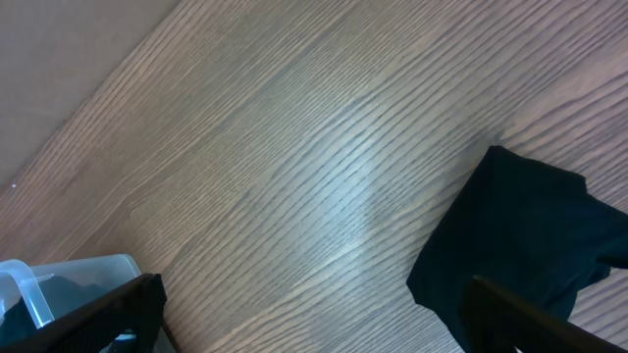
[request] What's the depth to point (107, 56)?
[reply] around 419 mm
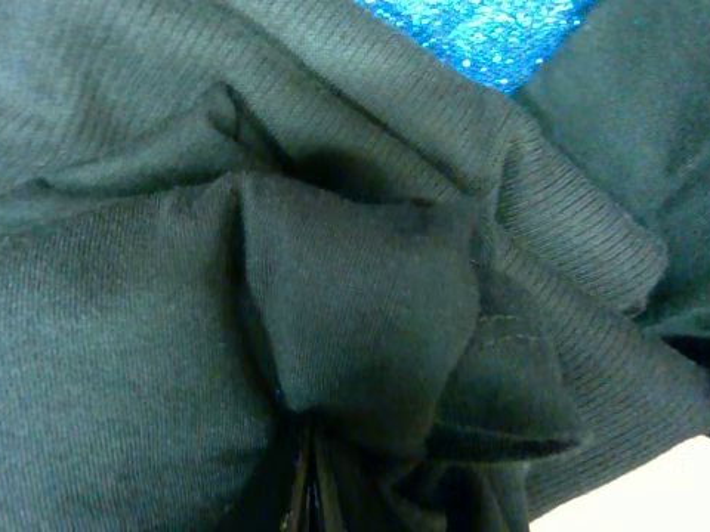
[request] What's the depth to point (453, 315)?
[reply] around 94 mm
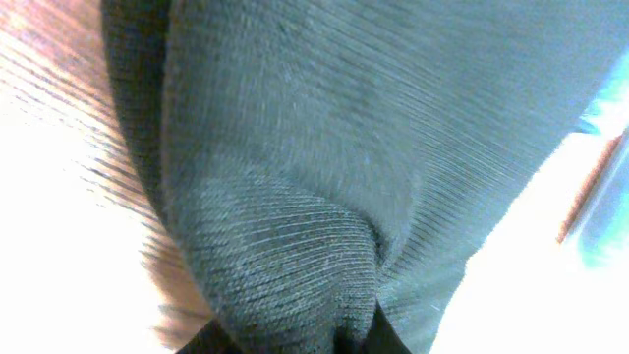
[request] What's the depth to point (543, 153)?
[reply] around 219 mm
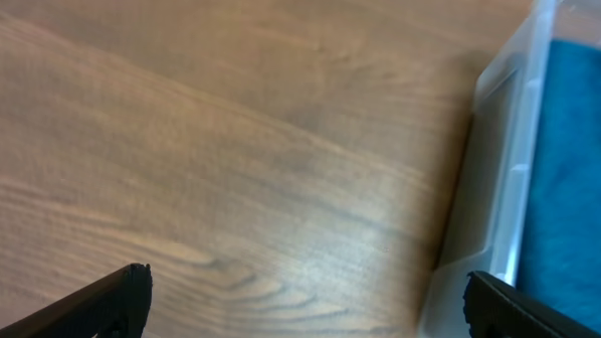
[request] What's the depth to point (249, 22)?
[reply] around 414 mm
